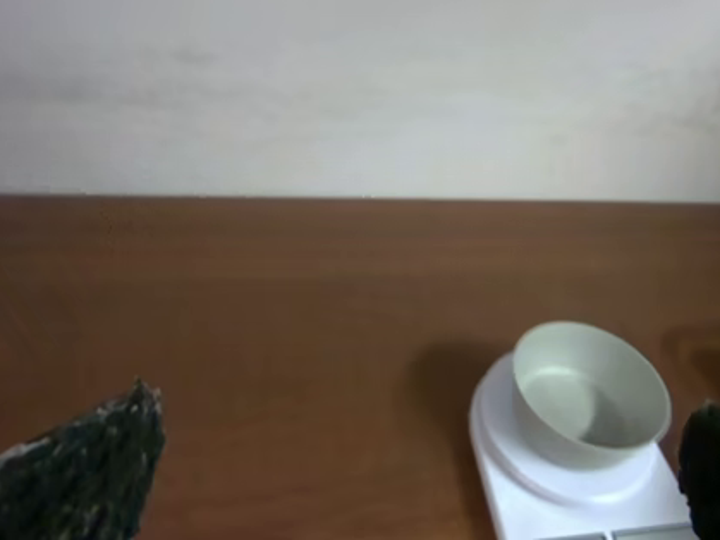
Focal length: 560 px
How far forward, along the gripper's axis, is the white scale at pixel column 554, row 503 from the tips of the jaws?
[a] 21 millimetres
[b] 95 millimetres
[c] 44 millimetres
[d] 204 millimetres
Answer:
d
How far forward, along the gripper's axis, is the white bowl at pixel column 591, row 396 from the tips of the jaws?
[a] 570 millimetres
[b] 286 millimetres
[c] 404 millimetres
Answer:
b
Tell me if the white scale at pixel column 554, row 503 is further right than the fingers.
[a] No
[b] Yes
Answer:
b
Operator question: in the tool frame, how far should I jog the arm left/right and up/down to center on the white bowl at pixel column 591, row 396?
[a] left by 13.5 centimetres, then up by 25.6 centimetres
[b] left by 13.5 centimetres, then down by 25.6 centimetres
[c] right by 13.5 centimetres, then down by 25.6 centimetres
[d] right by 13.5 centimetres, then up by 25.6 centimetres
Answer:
c
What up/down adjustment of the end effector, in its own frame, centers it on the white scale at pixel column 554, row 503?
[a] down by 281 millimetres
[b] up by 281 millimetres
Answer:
a
